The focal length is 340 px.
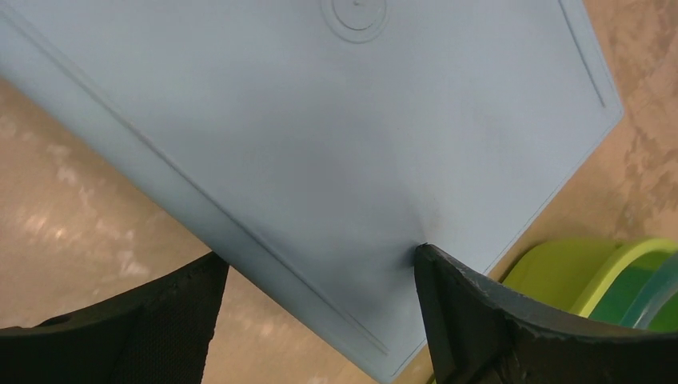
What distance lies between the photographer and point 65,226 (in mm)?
170

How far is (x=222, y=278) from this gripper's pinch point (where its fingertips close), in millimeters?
43

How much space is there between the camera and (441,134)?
14.3 cm

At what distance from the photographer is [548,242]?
0.956ft

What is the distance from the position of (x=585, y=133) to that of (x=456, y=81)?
8.4 cm

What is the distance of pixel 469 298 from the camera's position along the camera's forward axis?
90 millimetres

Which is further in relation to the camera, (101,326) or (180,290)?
(180,290)

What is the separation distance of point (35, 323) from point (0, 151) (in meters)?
0.087

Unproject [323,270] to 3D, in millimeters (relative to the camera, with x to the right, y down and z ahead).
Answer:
(-8, 29, 133)

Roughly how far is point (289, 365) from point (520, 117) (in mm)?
204

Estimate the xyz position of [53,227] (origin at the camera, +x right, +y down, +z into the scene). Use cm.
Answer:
(-14.4, 1.6, 16.8)

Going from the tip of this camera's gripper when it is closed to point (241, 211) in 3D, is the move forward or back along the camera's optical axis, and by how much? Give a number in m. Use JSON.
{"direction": "back", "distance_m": 0.030}

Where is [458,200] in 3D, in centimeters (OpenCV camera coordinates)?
(5.1, 0.2, 15.2)

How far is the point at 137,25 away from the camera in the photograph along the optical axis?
99 mm

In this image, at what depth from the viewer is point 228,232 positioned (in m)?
0.117

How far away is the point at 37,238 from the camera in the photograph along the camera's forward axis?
16.7 cm

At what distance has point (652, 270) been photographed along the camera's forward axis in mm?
225

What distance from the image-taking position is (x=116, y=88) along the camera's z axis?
0.099 meters

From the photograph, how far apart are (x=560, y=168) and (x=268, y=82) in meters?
0.148

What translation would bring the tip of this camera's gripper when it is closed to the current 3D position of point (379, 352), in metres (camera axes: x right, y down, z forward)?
(0.023, 0.044, 0.001)

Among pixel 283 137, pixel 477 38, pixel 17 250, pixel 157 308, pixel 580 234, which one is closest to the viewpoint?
pixel 157 308

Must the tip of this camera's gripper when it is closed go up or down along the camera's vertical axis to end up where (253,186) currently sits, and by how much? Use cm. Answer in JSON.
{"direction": "up", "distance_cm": 2.8}

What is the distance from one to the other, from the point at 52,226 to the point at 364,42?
173 millimetres

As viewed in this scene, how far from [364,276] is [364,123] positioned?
6.1cm

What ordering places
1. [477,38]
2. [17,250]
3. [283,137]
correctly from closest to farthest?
1. [283,137]
2. [477,38]
3. [17,250]

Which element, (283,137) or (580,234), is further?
(580,234)

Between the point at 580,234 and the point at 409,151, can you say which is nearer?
the point at 409,151
